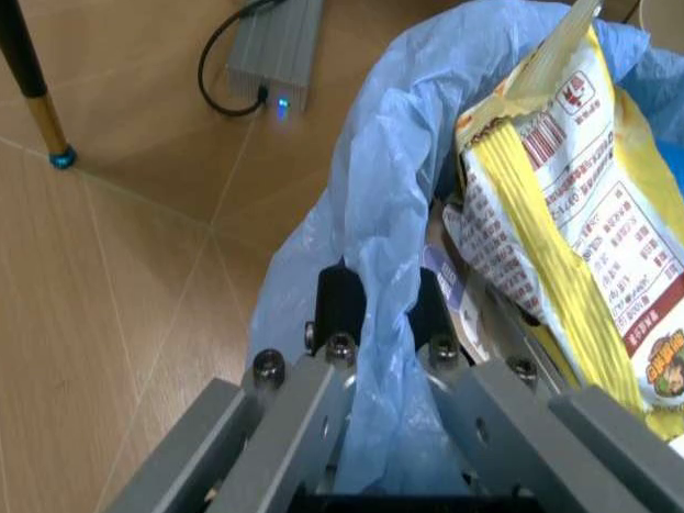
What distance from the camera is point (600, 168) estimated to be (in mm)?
95

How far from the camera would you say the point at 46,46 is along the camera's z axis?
60.1 centimetres

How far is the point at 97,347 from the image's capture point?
454mm

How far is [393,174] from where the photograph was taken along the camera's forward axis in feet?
0.29

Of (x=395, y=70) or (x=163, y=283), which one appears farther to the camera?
(x=163, y=283)

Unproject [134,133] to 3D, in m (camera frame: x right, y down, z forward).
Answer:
(-0.331, -0.147, 0.569)

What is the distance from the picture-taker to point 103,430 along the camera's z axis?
42.5 centimetres

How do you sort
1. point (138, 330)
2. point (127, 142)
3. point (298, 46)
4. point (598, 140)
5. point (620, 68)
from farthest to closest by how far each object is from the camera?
point (298, 46), point (127, 142), point (138, 330), point (620, 68), point (598, 140)

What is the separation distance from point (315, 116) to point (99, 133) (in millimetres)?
346

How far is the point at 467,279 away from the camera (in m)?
0.12

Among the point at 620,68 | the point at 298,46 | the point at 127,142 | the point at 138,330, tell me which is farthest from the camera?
the point at 298,46

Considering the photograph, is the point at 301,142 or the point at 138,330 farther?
the point at 301,142

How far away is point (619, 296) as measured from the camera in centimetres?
9.5

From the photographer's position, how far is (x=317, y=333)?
96 mm

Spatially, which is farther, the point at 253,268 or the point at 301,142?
the point at 301,142

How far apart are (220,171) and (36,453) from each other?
1.152ft

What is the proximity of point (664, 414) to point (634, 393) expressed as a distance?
0.03 meters

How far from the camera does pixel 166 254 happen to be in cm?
51.1

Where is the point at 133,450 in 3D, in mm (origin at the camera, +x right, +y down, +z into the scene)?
(-249, 174, 424)

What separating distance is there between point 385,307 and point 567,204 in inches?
2.14

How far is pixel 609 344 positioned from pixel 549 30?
0.08 metres

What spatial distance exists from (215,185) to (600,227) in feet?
1.77

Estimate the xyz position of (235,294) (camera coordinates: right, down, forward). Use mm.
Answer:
(-151, 41, 507)
